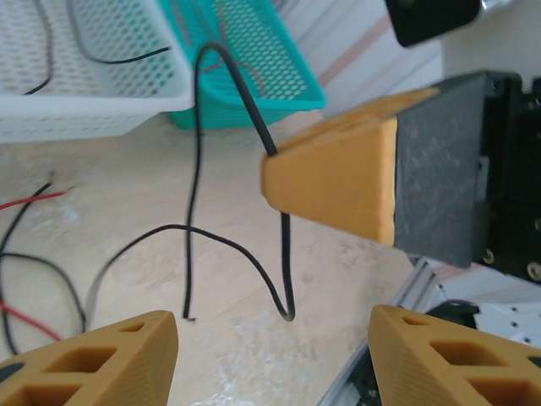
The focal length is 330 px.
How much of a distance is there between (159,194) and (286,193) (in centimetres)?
30.5

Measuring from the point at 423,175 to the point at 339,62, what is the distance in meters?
0.753

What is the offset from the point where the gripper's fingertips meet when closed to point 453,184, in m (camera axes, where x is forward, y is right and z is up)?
(0.002, 0.054, 0.039)

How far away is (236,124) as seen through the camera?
49.8cm

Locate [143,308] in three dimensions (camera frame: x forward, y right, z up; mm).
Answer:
(308, -116, -101)

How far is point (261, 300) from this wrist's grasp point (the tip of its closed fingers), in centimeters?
32.0

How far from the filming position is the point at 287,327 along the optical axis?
40.7 centimetres

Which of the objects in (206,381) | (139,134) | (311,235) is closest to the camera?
(206,381)

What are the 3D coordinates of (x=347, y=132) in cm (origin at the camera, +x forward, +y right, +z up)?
(9.4, 2.3, 2.0)

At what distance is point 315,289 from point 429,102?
41.4 cm

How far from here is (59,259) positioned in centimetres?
28.1

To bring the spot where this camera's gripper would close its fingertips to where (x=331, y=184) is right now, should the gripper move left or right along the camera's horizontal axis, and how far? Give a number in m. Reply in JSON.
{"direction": "right", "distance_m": 0.018}

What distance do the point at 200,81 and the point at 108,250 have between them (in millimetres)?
193

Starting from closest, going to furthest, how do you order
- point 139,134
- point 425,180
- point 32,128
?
point 425,180, point 32,128, point 139,134

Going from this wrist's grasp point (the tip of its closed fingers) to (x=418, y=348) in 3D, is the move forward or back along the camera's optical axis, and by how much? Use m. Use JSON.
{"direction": "back", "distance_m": 0.027}

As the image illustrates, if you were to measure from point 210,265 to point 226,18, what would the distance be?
0.472m

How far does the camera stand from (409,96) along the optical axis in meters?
0.109

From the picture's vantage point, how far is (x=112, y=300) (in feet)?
0.962

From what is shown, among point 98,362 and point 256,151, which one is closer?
point 98,362

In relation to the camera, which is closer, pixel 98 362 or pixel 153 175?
pixel 98 362

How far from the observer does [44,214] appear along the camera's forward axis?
0.951 feet

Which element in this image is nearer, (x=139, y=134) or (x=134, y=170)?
(x=134, y=170)

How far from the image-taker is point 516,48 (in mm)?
115

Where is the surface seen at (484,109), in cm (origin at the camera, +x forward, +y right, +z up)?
(10.0, 6.7, 2.8)

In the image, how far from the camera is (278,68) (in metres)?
0.566

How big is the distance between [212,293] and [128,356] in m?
0.305

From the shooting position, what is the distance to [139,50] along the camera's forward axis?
0.360 metres
